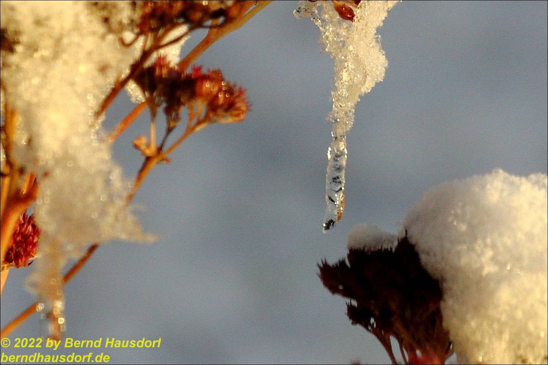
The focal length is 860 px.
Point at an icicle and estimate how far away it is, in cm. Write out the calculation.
Location: (335, 180)
Endpoints: (330, 227), (338, 136)
Size in the image = √((338 - 330)² + (227 - 136)²) = 91 px
Real size ≈ 2.2 cm
Depth = focal length × real size / size in the image = 860 × 2.2 / 91 = 20.8 cm
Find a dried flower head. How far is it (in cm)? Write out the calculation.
Location: (192, 94)
Endpoints: (135, 78), (248, 109)
Size in the image = √((248 - 135)² + (109 - 78)²) = 117 px
Real size ≈ 2.3 cm
Depth = focal length × real size / size in the image = 860 × 2.3 / 117 = 16.9 cm
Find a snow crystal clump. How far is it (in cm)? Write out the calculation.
Location: (371, 238)
Endpoints: (348, 236), (397, 241)
Size in the image = √((397 - 348)² + (241 - 236)²) = 49 px
Real size ≈ 1.2 cm
Depth = focal length × real size / size in the image = 860 × 1.2 / 49 = 21.1 cm
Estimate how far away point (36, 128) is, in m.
0.156
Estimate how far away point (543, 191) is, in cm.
18.6
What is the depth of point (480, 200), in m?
0.186
